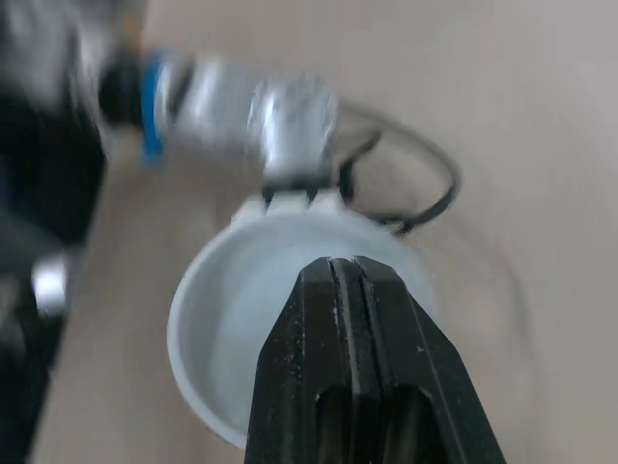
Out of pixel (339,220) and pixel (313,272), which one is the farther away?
Pixel (339,220).
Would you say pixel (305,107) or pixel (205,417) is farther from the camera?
Pixel (305,107).
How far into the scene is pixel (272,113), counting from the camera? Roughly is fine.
24 cm.
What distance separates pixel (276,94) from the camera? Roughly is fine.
24 cm.
